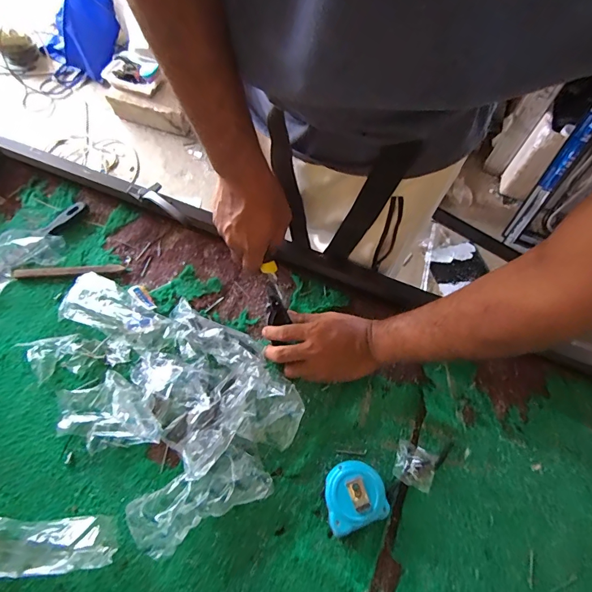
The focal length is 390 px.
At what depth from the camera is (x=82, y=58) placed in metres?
1.72

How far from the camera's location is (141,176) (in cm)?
151.9

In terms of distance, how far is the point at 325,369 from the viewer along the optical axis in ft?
1.64

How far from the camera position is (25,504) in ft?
1.47

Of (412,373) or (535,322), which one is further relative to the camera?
(412,373)

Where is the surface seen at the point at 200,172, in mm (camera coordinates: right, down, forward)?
(-378, -487, 1532)

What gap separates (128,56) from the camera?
1597 mm

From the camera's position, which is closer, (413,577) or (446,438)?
(413,577)

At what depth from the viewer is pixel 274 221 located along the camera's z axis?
0.45m

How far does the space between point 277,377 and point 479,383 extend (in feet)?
0.89

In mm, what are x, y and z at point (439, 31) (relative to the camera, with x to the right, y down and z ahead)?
(79, -146, 214)

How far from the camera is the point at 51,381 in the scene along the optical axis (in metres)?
0.51

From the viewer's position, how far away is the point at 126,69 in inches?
62.36

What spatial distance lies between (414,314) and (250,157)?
0.803 feet

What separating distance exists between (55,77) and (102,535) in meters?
2.01

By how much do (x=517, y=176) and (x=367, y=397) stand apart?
48.99 inches

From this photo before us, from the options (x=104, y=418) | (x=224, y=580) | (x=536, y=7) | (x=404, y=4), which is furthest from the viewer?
(x=104, y=418)

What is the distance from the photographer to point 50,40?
6.023 ft

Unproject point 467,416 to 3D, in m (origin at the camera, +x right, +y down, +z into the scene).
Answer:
(0.221, 0.155, 0.499)

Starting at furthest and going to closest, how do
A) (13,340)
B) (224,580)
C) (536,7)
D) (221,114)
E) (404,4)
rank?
(13,340), (224,580), (221,114), (404,4), (536,7)

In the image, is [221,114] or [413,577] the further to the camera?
[413,577]

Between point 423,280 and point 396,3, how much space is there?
1.19 m

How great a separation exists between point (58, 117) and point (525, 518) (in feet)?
6.62
